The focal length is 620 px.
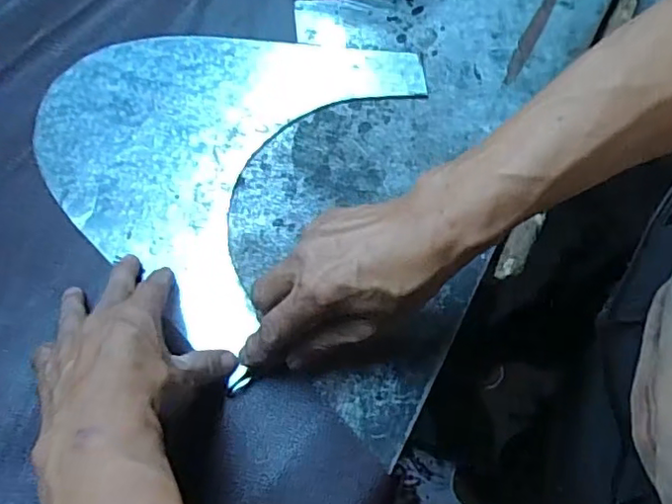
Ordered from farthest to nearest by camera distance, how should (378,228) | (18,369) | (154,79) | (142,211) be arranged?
(154,79) → (142,211) → (18,369) → (378,228)

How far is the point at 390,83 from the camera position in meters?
0.513

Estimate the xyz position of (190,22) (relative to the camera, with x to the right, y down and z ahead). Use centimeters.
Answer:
(-13.1, -20.6, 55.5)

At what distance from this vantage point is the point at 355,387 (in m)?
0.411

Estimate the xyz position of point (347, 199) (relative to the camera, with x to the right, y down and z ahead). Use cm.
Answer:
(0.9, -4.0, 47.3)

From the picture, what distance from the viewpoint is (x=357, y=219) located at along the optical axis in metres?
0.367

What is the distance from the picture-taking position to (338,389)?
411 mm

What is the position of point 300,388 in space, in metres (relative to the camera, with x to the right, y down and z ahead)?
(-0.023, 0.091, 0.411)

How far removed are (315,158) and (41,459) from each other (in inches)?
11.54

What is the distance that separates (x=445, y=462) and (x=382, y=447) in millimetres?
853

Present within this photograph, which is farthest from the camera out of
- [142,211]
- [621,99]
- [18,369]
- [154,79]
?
[154,79]

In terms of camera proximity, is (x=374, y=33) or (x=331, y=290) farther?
(x=374, y=33)

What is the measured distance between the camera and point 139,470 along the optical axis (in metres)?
0.258

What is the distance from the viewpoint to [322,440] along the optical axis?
398 mm

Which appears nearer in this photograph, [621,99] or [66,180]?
[621,99]

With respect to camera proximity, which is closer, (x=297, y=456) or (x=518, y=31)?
(x=297, y=456)

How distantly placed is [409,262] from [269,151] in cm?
19.3

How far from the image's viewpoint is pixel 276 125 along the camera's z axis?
49.8 centimetres

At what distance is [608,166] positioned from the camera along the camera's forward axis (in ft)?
1.090

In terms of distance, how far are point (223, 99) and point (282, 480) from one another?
30.1 cm

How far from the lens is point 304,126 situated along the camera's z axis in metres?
0.499

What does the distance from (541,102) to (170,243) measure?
10.72 inches

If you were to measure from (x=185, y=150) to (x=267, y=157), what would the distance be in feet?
0.212
